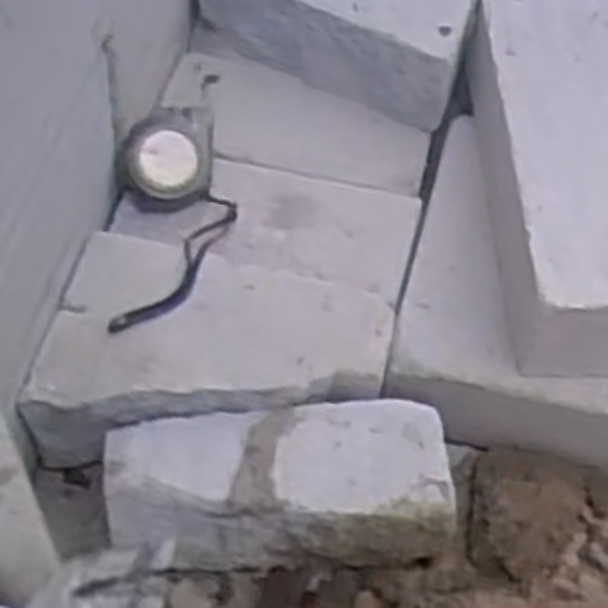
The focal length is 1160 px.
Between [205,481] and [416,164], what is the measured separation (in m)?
0.303

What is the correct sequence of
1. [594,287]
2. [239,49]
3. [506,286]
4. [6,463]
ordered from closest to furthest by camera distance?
[6,463] → [594,287] → [506,286] → [239,49]

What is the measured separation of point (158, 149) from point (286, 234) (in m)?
0.102

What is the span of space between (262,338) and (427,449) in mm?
119

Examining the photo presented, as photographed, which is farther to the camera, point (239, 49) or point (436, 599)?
point (239, 49)

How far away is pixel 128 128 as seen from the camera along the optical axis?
30.57 inches

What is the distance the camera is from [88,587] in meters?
0.365

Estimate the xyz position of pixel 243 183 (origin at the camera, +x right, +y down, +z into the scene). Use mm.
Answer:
(-43, -84, 814)

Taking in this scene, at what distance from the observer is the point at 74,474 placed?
0.765 m

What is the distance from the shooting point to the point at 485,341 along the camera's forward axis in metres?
0.733

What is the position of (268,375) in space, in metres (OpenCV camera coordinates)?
(-0.021, 0.042, 0.694)

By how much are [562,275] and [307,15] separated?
0.293 metres

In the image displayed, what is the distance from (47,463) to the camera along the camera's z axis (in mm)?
758

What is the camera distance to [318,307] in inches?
28.56

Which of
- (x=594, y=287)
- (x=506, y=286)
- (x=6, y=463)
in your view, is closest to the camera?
(x=6, y=463)

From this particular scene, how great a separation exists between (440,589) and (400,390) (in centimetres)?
12.3

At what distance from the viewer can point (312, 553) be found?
697mm

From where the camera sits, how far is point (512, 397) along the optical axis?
0.720m

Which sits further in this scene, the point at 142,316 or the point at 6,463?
the point at 142,316

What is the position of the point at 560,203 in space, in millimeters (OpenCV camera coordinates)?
(158, -62, 708)

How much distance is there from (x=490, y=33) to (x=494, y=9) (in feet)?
0.079

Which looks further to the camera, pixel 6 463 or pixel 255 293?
pixel 255 293

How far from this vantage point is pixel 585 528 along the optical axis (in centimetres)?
73.4
